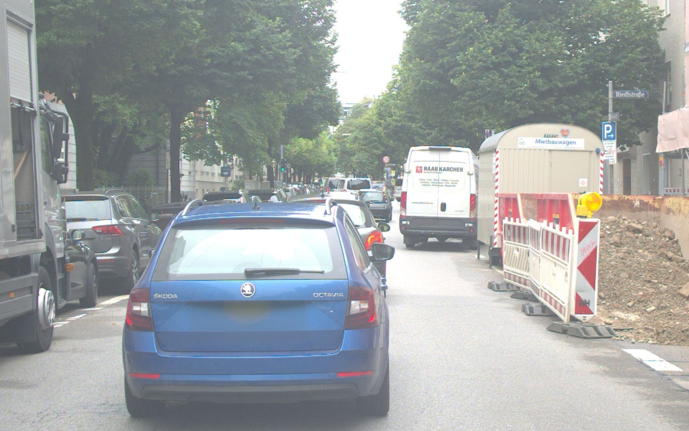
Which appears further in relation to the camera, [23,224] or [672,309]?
[672,309]

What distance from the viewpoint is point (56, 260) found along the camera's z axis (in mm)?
13612

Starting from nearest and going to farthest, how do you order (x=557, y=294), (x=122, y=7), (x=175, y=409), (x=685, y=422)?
1. (x=175, y=409)
2. (x=685, y=422)
3. (x=557, y=294)
4. (x=122, y=7)

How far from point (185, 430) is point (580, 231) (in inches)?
323

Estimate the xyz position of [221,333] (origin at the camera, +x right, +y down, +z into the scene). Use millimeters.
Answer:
(-729, 689, 7855)

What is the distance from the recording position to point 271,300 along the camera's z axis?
7816mm

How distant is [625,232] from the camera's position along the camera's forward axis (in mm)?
17476

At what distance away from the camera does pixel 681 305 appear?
50.9 ft

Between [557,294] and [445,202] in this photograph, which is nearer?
[557,294]

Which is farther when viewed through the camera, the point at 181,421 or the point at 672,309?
the point at 672,309

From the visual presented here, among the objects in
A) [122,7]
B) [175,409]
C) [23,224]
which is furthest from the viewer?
[122,7]

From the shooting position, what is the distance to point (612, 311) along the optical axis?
15.3m

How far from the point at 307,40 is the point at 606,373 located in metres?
26.2

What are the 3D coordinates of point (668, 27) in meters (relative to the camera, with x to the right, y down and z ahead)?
(9.68, -5.57, 39.67)

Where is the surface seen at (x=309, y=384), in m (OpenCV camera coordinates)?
(-0.20, 0.98, 7.76)

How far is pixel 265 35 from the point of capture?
35081mm

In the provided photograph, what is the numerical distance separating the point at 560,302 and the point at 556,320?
1.33 metres

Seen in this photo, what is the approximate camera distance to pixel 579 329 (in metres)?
14.3

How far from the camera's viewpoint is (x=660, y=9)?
39.4 meters

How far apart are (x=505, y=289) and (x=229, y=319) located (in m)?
13.1

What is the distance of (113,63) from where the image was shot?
1143 inches

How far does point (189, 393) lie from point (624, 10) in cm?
3458

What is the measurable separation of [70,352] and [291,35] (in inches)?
921
